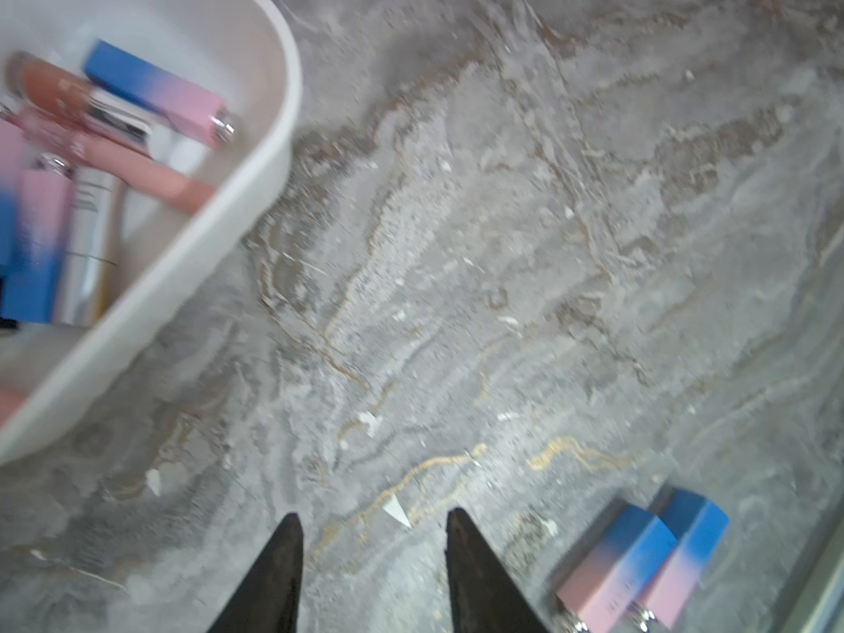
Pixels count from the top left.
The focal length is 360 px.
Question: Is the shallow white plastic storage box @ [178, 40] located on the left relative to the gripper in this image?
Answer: yep

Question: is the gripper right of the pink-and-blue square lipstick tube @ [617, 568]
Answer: nope

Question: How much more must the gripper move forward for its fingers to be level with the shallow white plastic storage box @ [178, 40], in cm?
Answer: 18.2 centimeters

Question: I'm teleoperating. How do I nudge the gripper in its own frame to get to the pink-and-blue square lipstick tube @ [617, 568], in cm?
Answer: right: 13.3 centimeters, down: 11.1 centimeters, forward: 5.4 centimeters

